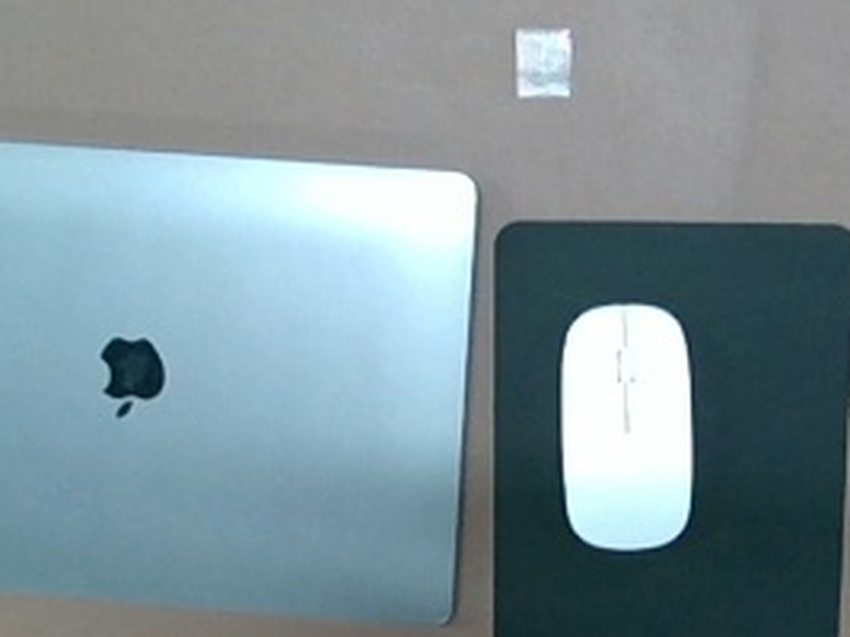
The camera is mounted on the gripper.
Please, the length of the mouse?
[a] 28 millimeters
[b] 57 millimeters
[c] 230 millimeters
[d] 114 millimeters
d
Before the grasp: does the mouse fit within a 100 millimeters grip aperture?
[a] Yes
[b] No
a
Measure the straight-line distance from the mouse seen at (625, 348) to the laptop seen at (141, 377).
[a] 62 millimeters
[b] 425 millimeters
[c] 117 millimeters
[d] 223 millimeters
d
